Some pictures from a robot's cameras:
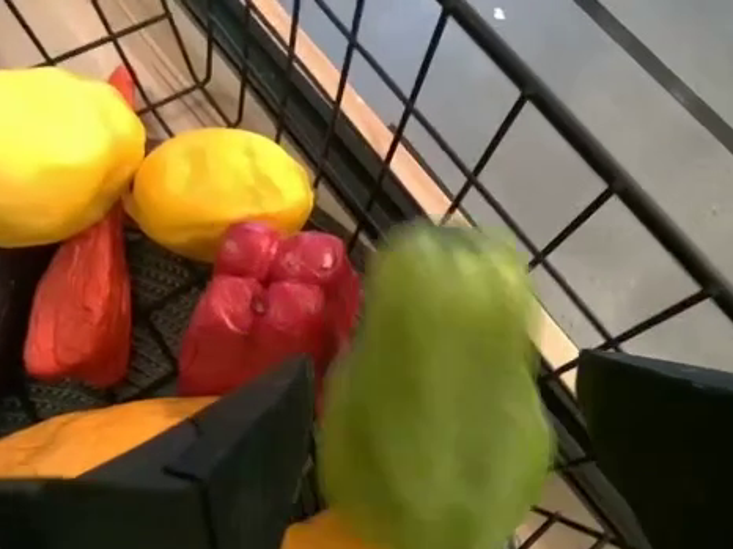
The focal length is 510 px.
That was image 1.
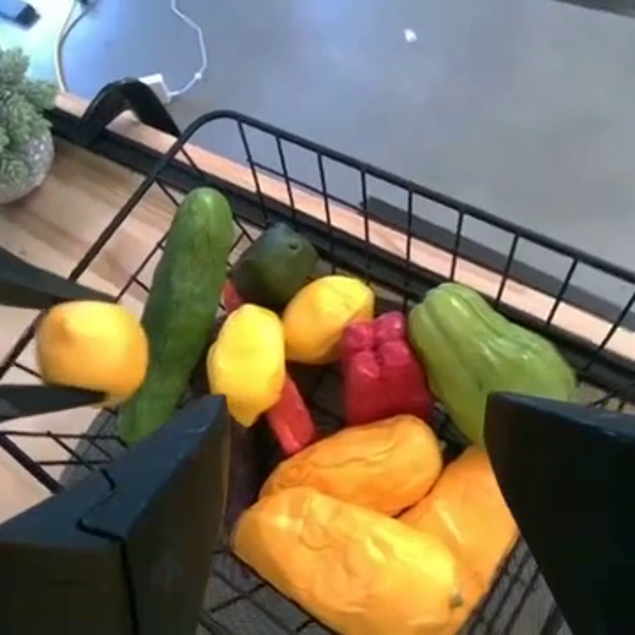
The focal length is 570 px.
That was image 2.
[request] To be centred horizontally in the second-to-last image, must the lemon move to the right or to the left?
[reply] right
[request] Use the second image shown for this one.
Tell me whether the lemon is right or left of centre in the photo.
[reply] left
